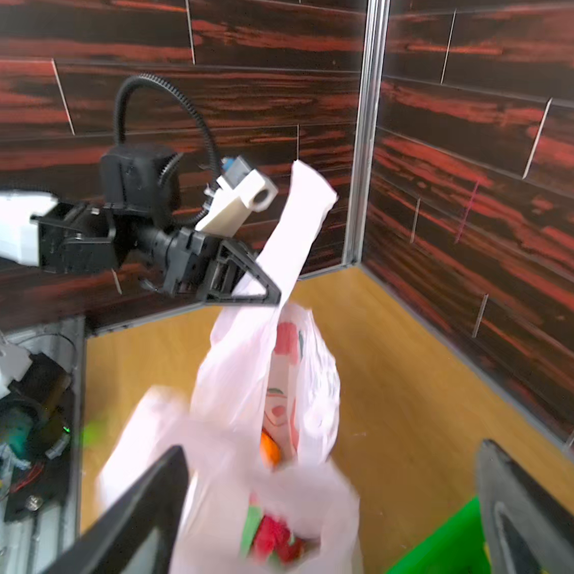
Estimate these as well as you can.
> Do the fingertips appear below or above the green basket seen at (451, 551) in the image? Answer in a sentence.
The fingertips appear above the green basket seen at (451, 551) in the image.
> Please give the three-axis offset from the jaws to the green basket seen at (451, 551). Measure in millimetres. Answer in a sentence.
The fingertips need to go 143 mm right, 364 mm down and 147 mm forward.
